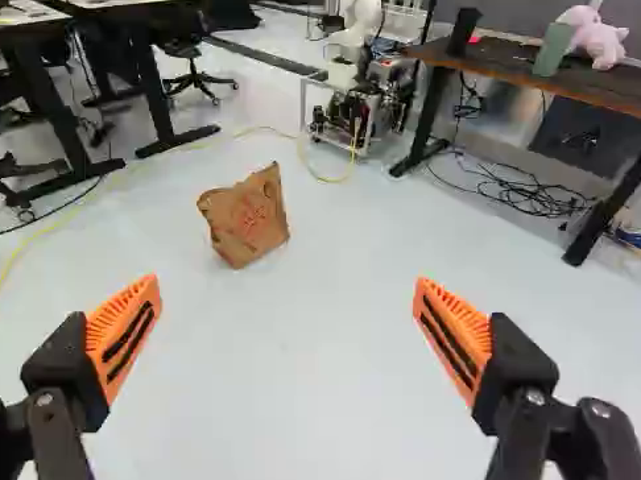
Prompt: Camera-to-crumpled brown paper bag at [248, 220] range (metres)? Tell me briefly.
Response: It's roughly 1.26m from the lens.

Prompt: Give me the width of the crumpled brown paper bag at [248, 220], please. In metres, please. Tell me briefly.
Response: Something like 0.33m.

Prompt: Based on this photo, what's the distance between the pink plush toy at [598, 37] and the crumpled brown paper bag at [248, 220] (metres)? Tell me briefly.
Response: Around 1.55m, point to point.

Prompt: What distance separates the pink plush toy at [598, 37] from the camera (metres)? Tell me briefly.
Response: 1.20m or so.

